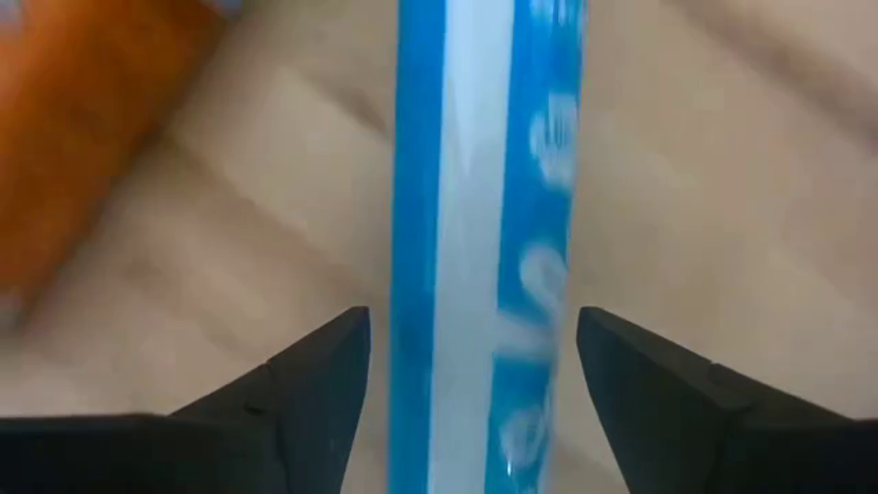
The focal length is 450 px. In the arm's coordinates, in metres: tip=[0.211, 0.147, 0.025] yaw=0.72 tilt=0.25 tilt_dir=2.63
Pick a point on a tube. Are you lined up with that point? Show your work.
Tube: at (479, 247)
Where the gripper would land: (478, 323)
Error right in the image ≈ 0.000 m
Error up in the image ≈ 0.020 m
Image right, in the arm's axes = (cos(yaw), sin(yaw)) = (cos(0.72), sin(0.72)) = (0.752, 0.659)
Image up, in the arm's axes = (-sin(yaw), cos(yaw)) = (-0.659, 0.752)
Move = error right × image right + error up × image up = 0.000 × (0.752, 0.659) + 0.020 × (-0.659, 0.752) = (-0.013, 0.015) m
New position = tip + move = (0.211, 0.147) + (-0.013, 0.015) = (0.198, 0.162) m
Distance to move = √((-0.013)² + 0.015²) = 0.01985 m
Lined up (within 0.02 m)? 0.01985 < 0.02, so yes
